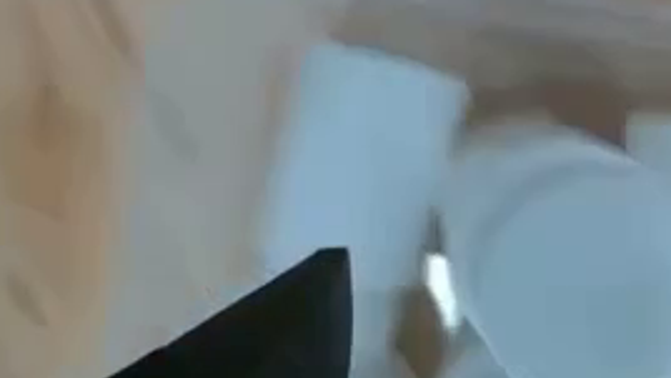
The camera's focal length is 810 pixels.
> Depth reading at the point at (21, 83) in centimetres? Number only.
23.9
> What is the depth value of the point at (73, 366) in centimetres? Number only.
24.6
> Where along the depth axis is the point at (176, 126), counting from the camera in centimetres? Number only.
22.9
